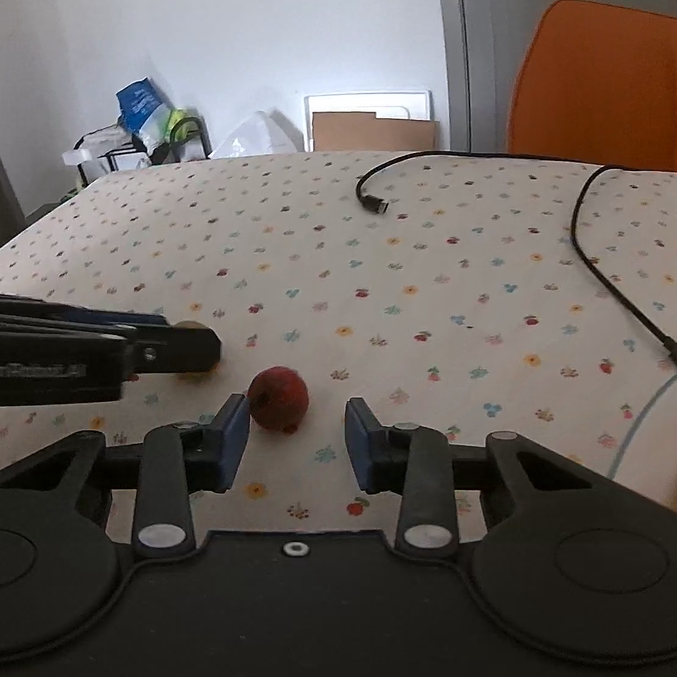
Question: How far should the jaws open to grab the red fruit @ x=277, y=393 (mm)?
Answer: 23 millimeters

